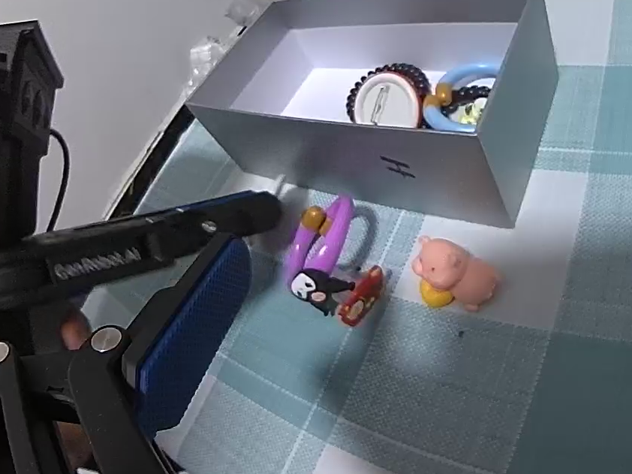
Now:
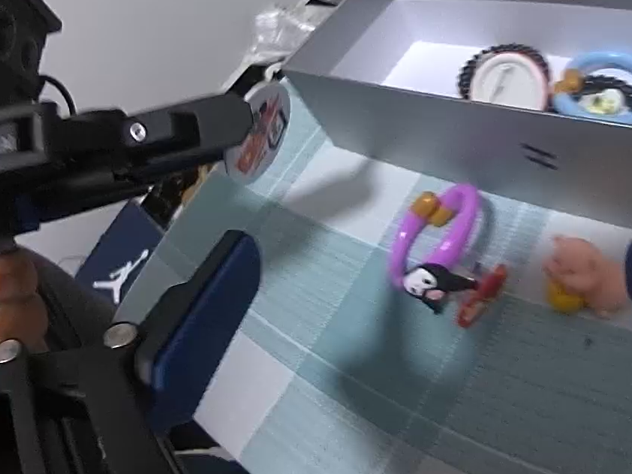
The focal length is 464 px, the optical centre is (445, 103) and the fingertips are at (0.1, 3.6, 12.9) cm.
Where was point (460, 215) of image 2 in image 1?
[334, 224]
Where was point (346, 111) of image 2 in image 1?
[248, 139]
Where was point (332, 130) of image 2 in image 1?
[239, 157]
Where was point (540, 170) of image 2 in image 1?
[404, 179]
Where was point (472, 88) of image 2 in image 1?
[356, 108]
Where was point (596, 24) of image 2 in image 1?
[467, 38]
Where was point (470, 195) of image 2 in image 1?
[345, 206]
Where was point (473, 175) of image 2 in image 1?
[356, 188]
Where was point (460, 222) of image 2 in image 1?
[335, 230]
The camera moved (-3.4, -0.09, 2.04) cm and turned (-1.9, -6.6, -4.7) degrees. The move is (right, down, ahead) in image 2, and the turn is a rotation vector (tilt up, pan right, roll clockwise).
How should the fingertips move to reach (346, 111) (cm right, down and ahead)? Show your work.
In image 1: (248, 139)
Lens distortion: too large to triangulate
Depth by eye ≈ 22.2 cm
Right of the camera = (x - centre x) * depth / focal length = (346 - 445) * 22.2 / 464 = -4.7 cm
Down from the camera = (y - centre y) * depth / focal length = (111 - 103) * 22.2 / 464 = 0.4 cm
Offset = (right, down, depth) - fingertips = (-4.7, 0.4, 22.2) - (0.1, 3.6, 12.9) = (-4.8, -3.2, 9.3) cm
Between the fingers? no
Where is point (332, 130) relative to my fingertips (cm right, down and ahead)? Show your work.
In image 1: (239, 157)
Lens distortion: too large to triangulate
Depth by eye ≈ 24.9 cm
Right of the camera = (x - centre x) * depth / focal length = (332 - 445) * 24.9 / 464 = -6.1 cm
Down from the camera = (y - centre y) * depth / focal length = (130 - 103) * 24.9 / 464 = 1.4 cm
Offset = (right, down, depth) - fingertips = (-6.1, 1.4, 24.9) - (0.1, 3.6, 12.9) = (-6.2, -2.2, 12.0) cm
Between the fingers? no
